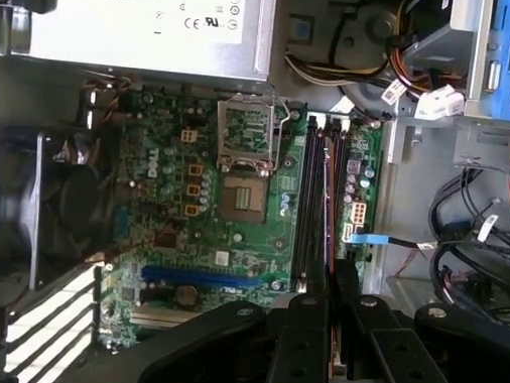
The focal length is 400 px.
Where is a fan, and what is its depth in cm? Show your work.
Location: (52, 175)
Edge pixels: (51, 129), (51, 280)
Size in the image = 280 - 129 = 151 px
True size: about 9.1 cm
Distance = focal length * true size / size in the image = 400 * 9.1 / 151 = 24.1 cm
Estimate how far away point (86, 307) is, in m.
0.357
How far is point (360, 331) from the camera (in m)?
0.102
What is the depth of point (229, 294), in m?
0.371
